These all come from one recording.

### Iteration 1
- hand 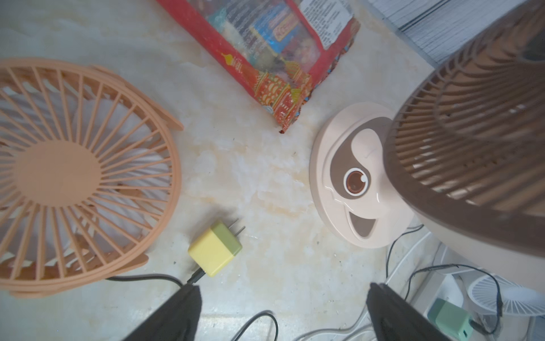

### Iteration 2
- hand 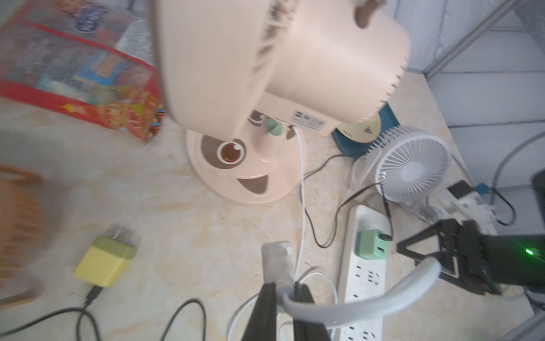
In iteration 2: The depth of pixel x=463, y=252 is 233 mm.
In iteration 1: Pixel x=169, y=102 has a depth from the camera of 205 mm.
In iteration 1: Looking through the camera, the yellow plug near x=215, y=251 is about 199 mm away.
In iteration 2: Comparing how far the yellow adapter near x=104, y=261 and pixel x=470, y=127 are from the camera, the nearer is the yellow adapter near x=104, y=261.
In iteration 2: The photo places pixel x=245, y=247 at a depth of 287 mm.
